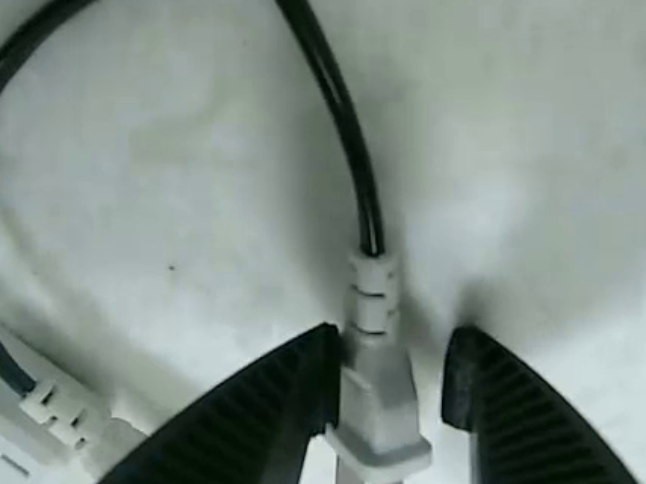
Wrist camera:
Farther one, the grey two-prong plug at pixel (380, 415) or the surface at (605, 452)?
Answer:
I think the grey two-prong plug at pixel (380, 415).
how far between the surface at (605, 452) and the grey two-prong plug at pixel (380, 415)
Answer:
~0.043 m
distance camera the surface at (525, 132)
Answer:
The depth is 0.107 m.
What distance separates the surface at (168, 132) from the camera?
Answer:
Roughly 0.130 m.
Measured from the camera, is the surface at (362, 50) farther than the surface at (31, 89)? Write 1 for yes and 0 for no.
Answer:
0
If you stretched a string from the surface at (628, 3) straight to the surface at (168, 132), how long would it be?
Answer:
Roughly 0.081 m.
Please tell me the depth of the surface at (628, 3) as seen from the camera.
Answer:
Estimated at 0.093 m.
